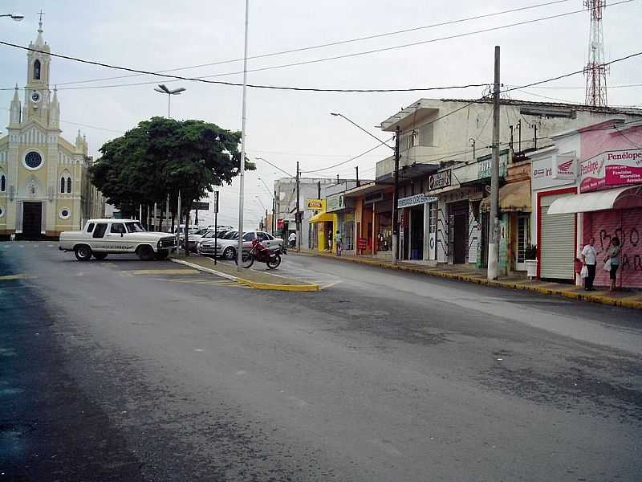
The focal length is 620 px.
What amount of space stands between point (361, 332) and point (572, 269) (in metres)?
15.5

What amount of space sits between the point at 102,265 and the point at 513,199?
57.7ft

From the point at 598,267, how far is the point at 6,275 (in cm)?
1994

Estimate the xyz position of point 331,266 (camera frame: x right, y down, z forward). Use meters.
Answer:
(0.51, 1.27, 31.05)

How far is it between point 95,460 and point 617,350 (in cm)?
774

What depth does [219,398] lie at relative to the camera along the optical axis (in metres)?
6.10

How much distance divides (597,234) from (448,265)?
1302 centimetres

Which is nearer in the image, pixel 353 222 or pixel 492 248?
pixel 492 248

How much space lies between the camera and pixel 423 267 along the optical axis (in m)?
33.3

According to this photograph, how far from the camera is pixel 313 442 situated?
484 cm

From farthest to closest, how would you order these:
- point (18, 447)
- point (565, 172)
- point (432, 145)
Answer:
point (432, 145)
point (565, 172)
point (18, 447)

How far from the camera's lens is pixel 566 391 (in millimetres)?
6594

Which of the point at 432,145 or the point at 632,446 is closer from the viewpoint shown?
the point at 632,446

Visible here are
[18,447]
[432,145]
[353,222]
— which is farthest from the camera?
[353,222]

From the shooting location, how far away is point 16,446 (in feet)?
15.7

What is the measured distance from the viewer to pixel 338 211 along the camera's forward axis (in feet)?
188

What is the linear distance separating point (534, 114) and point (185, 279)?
61.4 feet

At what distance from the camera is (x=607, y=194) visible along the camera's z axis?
64.0ft

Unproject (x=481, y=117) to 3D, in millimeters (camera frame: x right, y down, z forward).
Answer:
(9950, -7618, 38125)

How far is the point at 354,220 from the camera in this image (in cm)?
5416

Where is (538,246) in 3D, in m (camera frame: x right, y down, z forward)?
(8.79, 0.21, 24.97)

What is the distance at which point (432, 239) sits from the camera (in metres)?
36.9

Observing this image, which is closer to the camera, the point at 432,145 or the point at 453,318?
the point at 453,318
